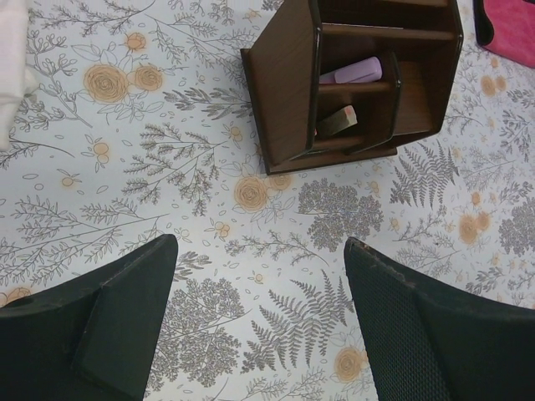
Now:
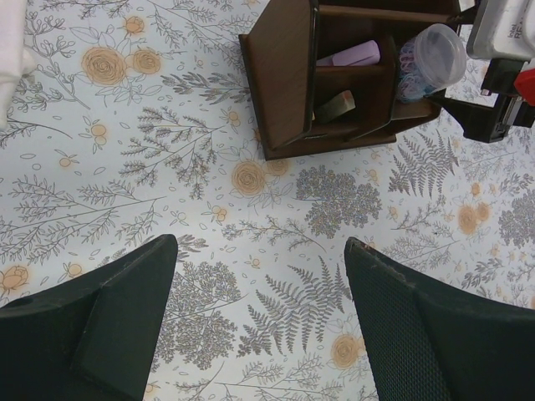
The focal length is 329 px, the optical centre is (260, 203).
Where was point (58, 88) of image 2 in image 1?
[60, 107]
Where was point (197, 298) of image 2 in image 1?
[201, 315]
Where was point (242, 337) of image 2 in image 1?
[245, 353]
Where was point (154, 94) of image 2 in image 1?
[156, 111]
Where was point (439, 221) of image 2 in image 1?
[440, 232]
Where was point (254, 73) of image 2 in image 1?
[256, 88]
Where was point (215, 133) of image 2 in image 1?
[217, 148]
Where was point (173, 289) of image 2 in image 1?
[177, 306]
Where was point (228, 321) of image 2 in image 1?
[232, 337]
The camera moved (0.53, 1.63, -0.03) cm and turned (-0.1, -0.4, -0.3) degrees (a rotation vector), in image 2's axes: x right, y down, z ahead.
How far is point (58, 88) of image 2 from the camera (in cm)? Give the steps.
Match in image 1: (60, 107)
Lens distortion: small
Corrected for the turn = (60, 107) rotated by (0.1, 0.4, 0.3) degrees = (64, 106)
Disparity in y = 106 - 88 = 18 px
Pixels from centre = 106 - 203 = -97 px
Depth = (focal length * move down - pixels from centre * move ahead) / disparity = (329 * 1.63 - (-97) * (-0.03)) / 18 = (536.27 - 2.91) / 18 = 533.36 / 18 = 29.6 cm
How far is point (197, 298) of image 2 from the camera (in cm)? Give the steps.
Match in image 1: (201, 315)
Lens distortion: small
Corrected for the turn = (201, 315) rotated by (0.1, 0.4, 0.3) degrees = (203, 314)
Disparity in y = 314 - 298 = 16 px
Pixels from centre = 314 - 203 = 111 px
Depth = (focal length * move down - pixels from centre * move ahead) / disparity = (329 * 1.63 - 111 * (-0.03)) / 16 = (536.27 - (-3.33)) / 16 = 539.6 / 16 = 33.7 cm
